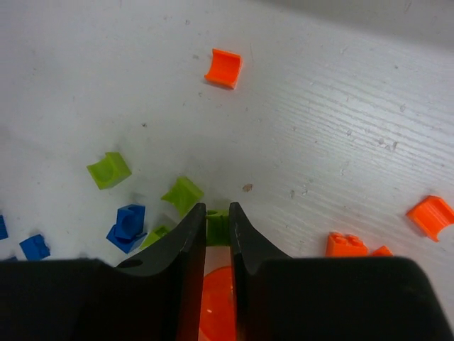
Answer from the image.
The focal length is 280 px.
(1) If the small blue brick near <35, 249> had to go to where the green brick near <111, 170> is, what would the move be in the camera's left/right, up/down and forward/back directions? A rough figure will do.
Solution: Right: 54 mm; up: 49 mm; back: 14 mm.
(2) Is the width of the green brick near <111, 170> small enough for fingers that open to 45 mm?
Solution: Yep.
